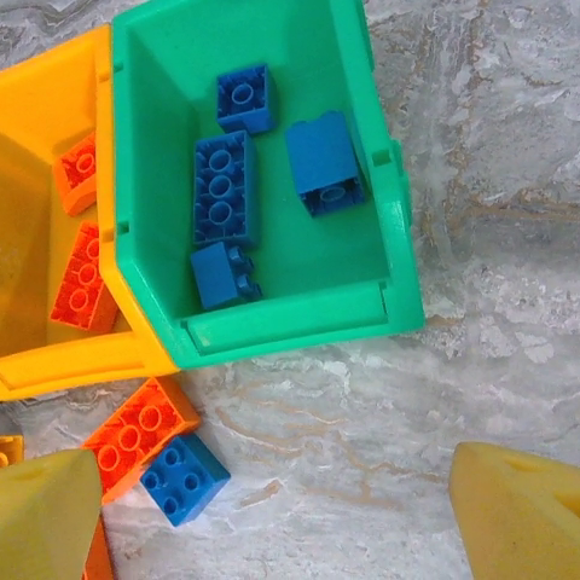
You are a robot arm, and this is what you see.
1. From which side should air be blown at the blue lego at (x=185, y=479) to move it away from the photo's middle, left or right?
right
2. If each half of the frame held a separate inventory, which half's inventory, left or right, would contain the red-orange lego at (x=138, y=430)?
left
